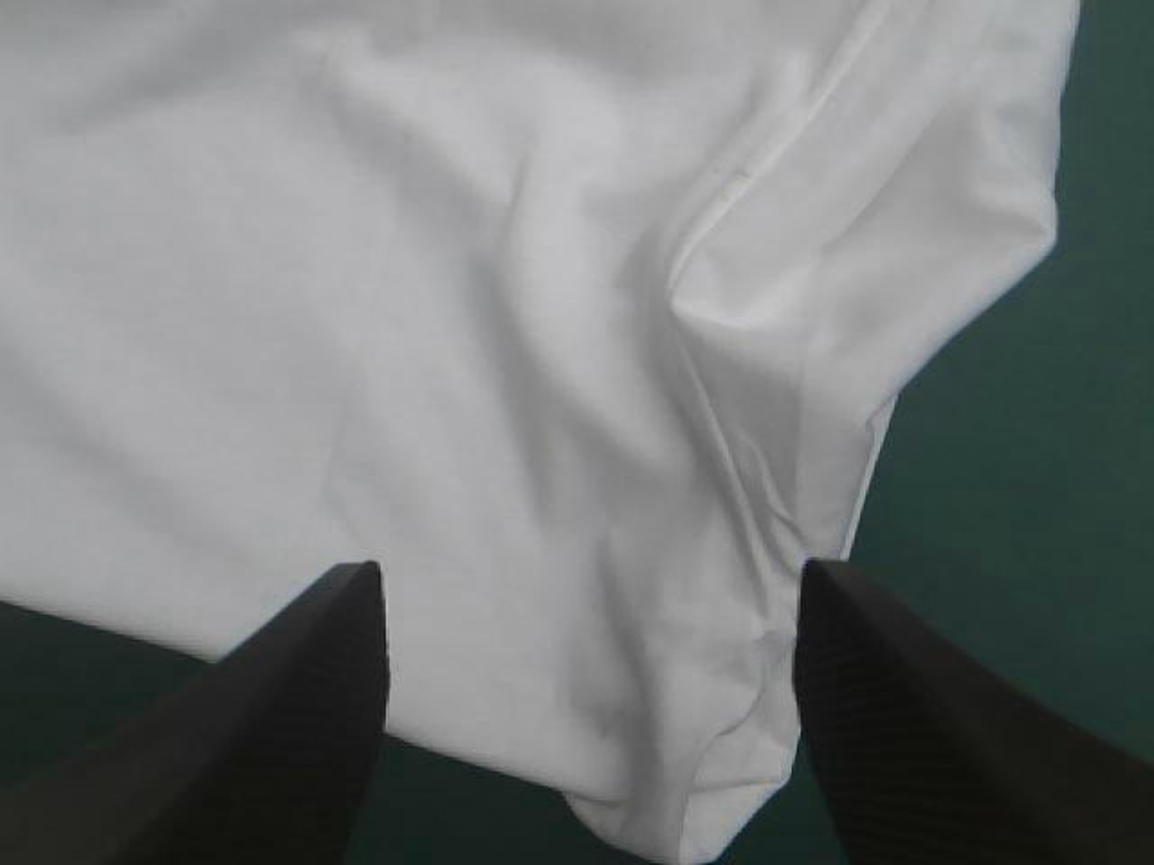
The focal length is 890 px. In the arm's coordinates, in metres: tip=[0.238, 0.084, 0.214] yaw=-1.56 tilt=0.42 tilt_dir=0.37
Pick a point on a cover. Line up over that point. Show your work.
Cover: pixel (451, 397)
Spot straight below the gripper: (646, 524)
Offset right in the image ≈ -0.059 m
Offset up in the image ≈ 0.034 m
Image right, in the arm's axes = (cos(yaw), sin(yaw)) = (cos(-1.56), sin(-1.56)) = (0.011, -1.000)
Image up, in the arm's axes = (-sin(yaw), cos(yaw)) = (1.000, 0.011)
Move = offset right · image right + offset up · image up = -0.059 · (0.011, -1.000) + 0.034 · (1.000, 0.011) = (0.033, 0.059) m
Goal = tip + move = (0.238, 0.084) + (0.033, 0.059) = (0.271, 0.143) m
Distance to move = √(0.033² + 0.059²) = 0.068 m
Lined up to begin with (within 0.02 m)? 0.068 ≥ 0.02, so no
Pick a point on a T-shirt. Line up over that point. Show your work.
T-shirt: pixel (363, 271)
Spot straight below the gripper: (646, 524)
Offset right in the image ≈ -0.086 m
Offset up in the image ≈ 0.071 m
Image right, in the arm's axes = (cos(yaw), sin(yaw)) = (cos(-1.56), sin(-1.56)) = (0.011, -1.000)
Image up, in the arm's axes = (-sin(yaw), cos(yaw)) = (1.000, 0.011)
Move = offset right · image right + offset up · image up = -0.086 · (0.011, -1.000) + 0.071 · (1.000, 0.011) = (0.070, 0.087) m
Goal = tip + move = (0.238, 0.084) + (0.070, 0.087) = (0.308, 0.171) m
Distance to move = √(0.070² + 0.087²) = 0.112 m
Lined up to begin with (within 0.02 m)? 0.112 ≥ 0.02, so no
